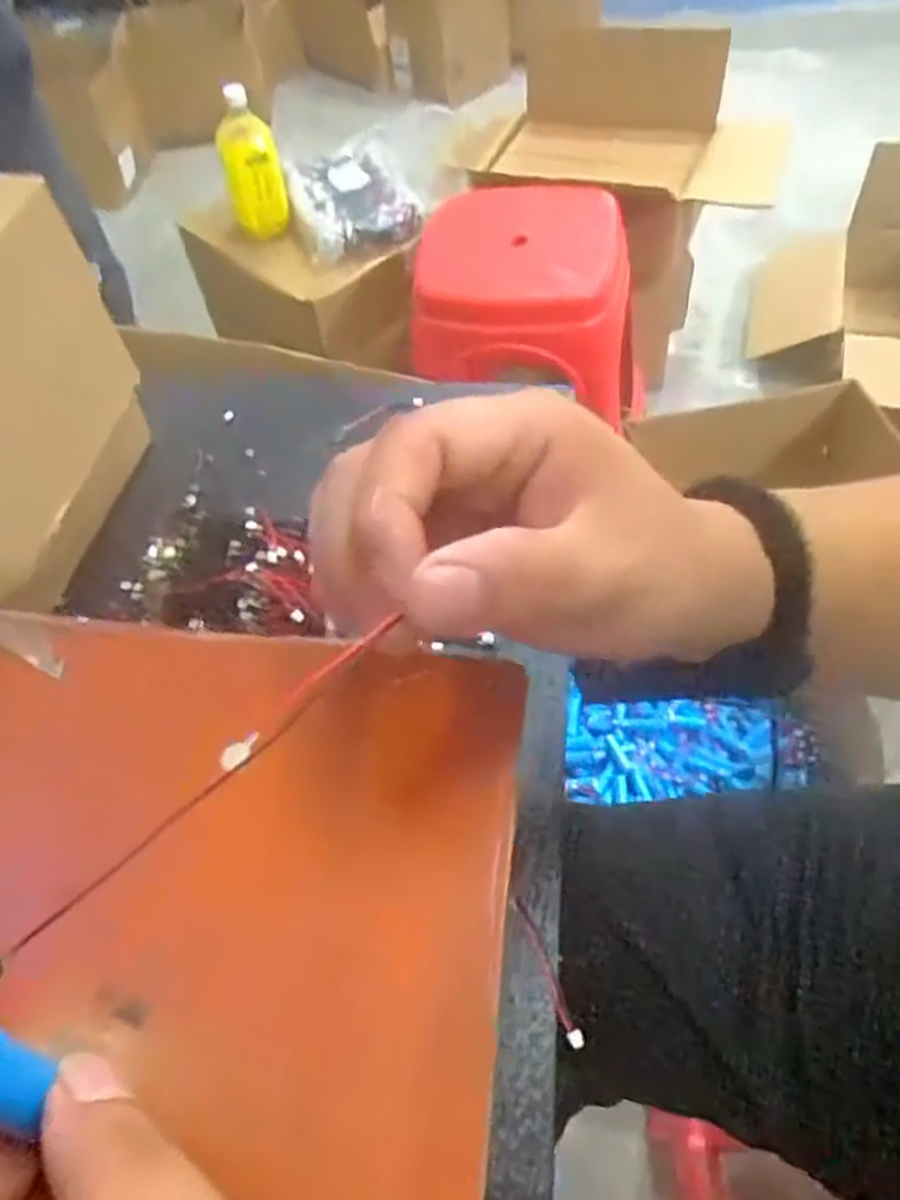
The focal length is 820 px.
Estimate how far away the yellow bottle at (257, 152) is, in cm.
115.9
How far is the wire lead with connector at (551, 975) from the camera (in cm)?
30.8
